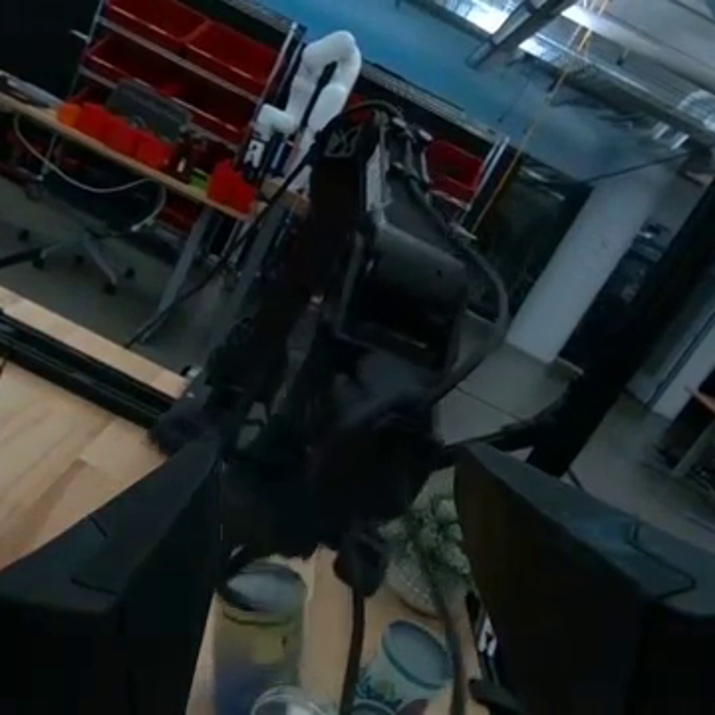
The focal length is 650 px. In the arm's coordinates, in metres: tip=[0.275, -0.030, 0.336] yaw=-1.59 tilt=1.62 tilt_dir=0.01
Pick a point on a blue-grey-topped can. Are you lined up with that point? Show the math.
Blue-grey-topped can: at (261, 608)
Where the gripper would land if lowered straight down: below the picture
Gap right in the picture ≈ 0.085 m
Gap up in the picture ≈ 0.274 m
Picture right, in the arm's axes = (cos(yaw), sin(yaw)) = (cos(-1.59), sin(-1.59)) = (-0.019, -1.000)
Picture up, in the arm's axes = (-sin(yaw), cos(yaw)) = (1.000, -0.019)
Move = gap right · picture right + gap up · picture up = 0.085 · (-0.019, -1.000) + 0.274 · (1.000, -0.019) = (0.272, -0.090) m
New position = tip + move = (0.275, -0.030) + (0.272, -0.090) = (0.547, -0.120) m
Distance to move = √(0.272² + (-0.090)²) = 0.287 m
Lined up (within 0.02 m)? 0.287 ≥ 0.02, so no
